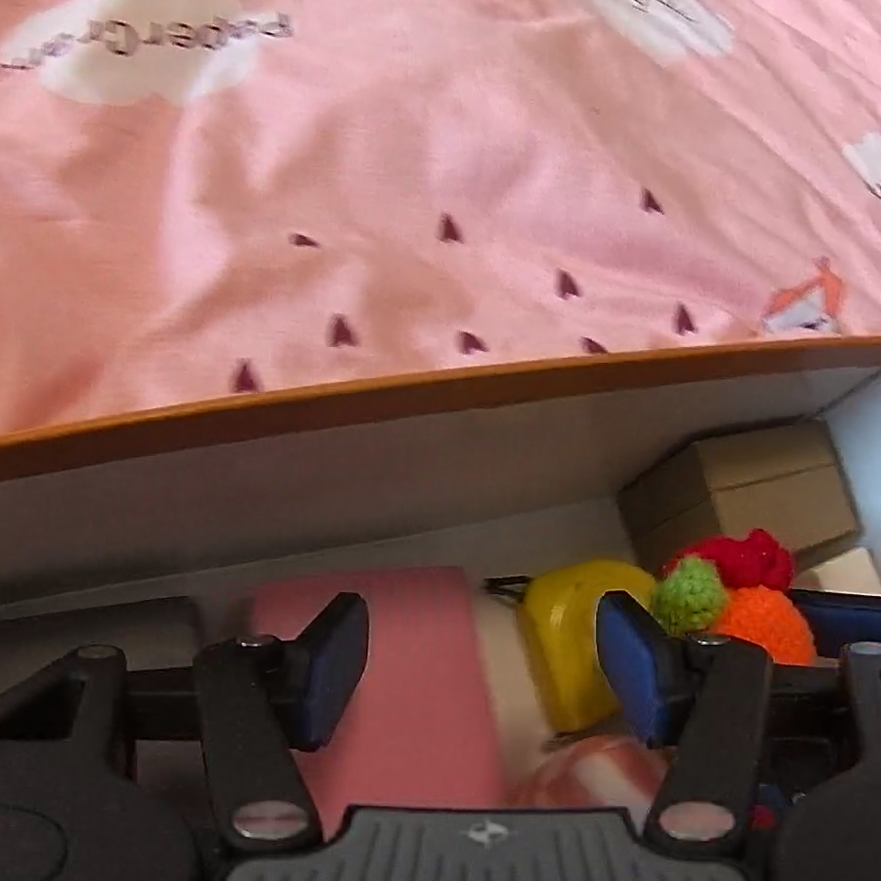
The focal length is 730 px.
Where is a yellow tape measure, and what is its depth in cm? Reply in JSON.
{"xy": [575, 644], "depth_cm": 22.3}
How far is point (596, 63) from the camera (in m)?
0.386
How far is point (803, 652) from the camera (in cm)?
16.3
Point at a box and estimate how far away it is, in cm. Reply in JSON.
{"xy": [338, 394], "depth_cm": 12.9}
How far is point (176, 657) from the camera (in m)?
0.172
